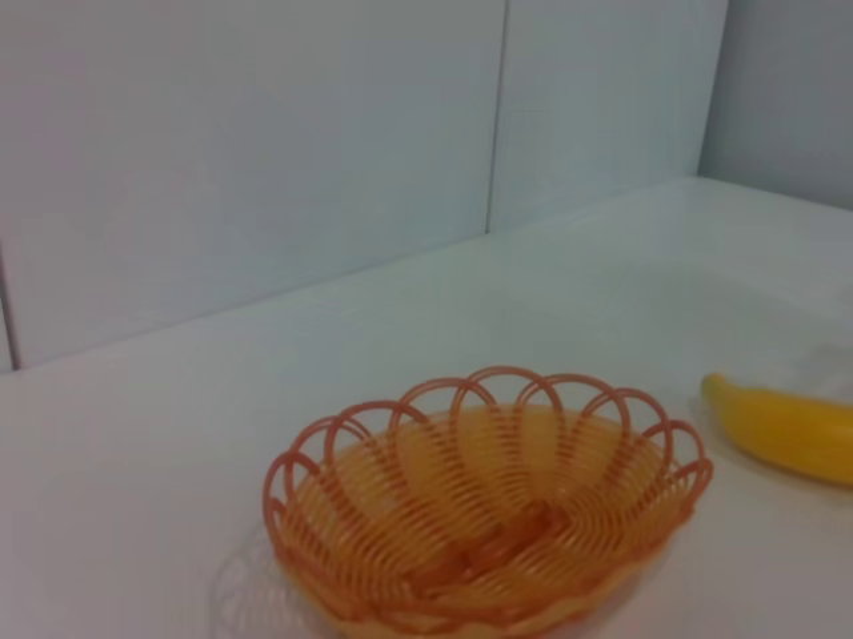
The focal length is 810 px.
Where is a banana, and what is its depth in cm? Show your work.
Position in the image: (797, 433)
Opposite edges: (770, 462), (786, 394)
Span in the image = sqrt((786 - 770)^2 + (462 - 394)^2) = 70 px
Real span ≈ 3.4 cm
Depth = focal length * real span / span in the image = 810 * 3.4 / 70 = 39.3 cm
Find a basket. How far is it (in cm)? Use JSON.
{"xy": [487, 519], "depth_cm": 32.5}
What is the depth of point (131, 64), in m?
0.420
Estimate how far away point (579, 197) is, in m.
0.760
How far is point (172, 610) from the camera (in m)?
0.294
